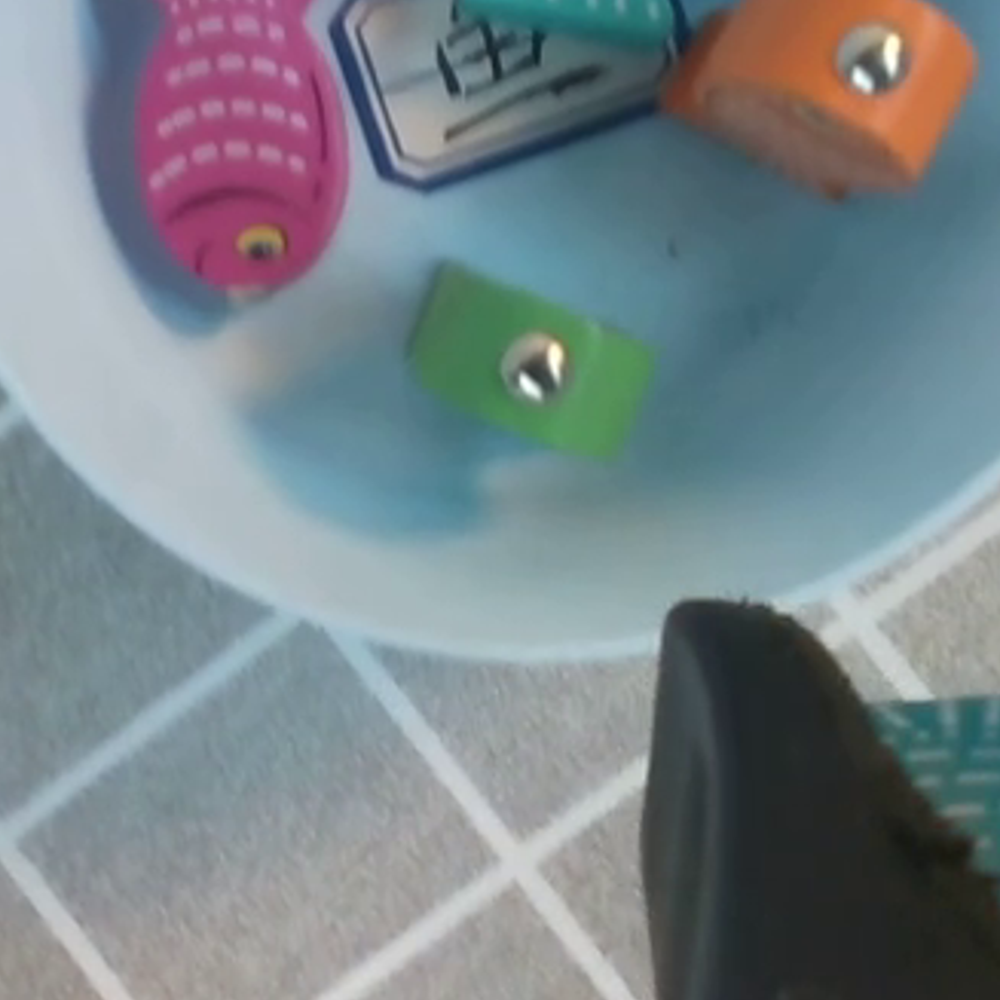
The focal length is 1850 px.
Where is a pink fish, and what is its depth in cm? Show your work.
Pixel: (246, 148)
Opposite edges: (138, 115), (340, 101)
Span in pixels = √((340 − 138)² + (115 − 101)²) = 202 px
Physical span ≈ 2.2 cm
Depth = focal length × physical span / span in pixels = 1850 × 2.2 / 202 = 20.1 cm
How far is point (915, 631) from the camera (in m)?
0.21
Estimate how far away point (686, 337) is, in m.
0.21
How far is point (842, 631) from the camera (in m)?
0.21
